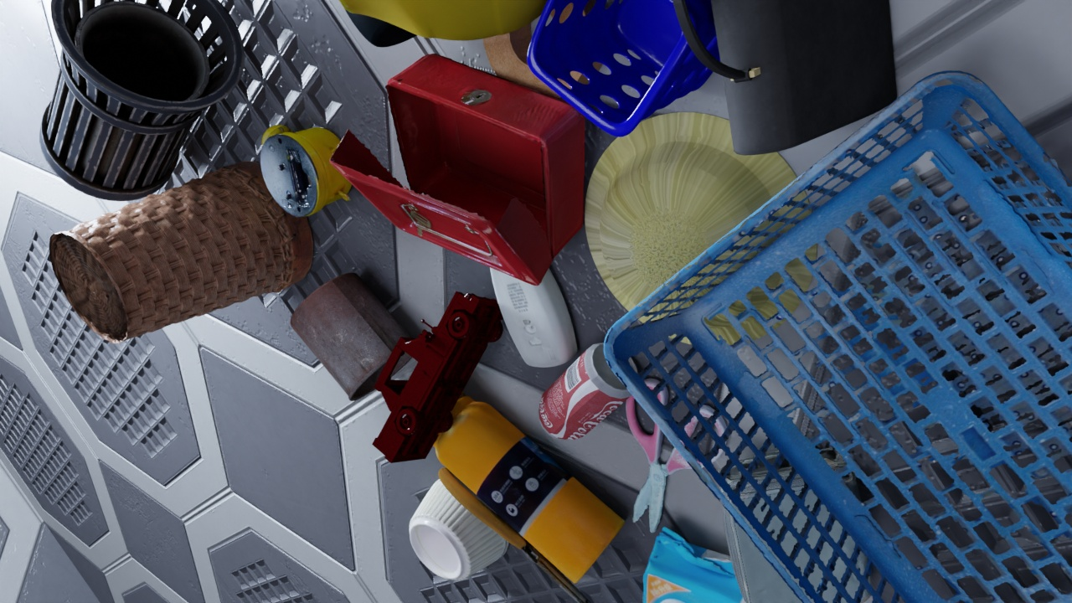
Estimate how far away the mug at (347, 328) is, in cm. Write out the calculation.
Edge pixels: (301, 301), (373, 389)
Physical size parallel to the image plane: about 12.0 cm
Size in the image = sqrt((373 - 301)^2 + (389 - 301)^2) = 114 px
Focal length: about 770 px
Depth = focal length * physical size / size in the image = 770 * 12.0 / 114 = 81.1 cm
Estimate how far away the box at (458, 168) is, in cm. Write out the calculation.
Edge pixels: (344, 134), (577, 232)
Physical size parallel to the image plane: about 19.8 cm
Size in the image = sqrt((577 - 344)^2 + (232 - 134)^2) = 253 px
Depth = focal length * physical size / size in the image = 770 * 19.8 / 253 = 60.3 cm
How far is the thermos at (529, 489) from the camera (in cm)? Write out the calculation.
Edge pixels: (444, 431), (595, 560)
Physical size parallel to the image plane: about 19.7 cm
Size in the image = sqrt((595 - 444)^2 + (560 - 431)^2) = 199 px
Depth = focal length * physical size / size in the image = 770 * 19.7 / 199 = 76.2 cm
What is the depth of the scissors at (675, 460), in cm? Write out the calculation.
Edge pixels: (712, 407), (650, 532)
Physical size parallel to the image plane: about 12.2 cm
Size in the image = sqrt((712 - 650)^2 + (532 - 407)^2) = 140 px
Depth = focal length * physical size / size in the image = 770 * 12.2 / 140 = 67.1 cm
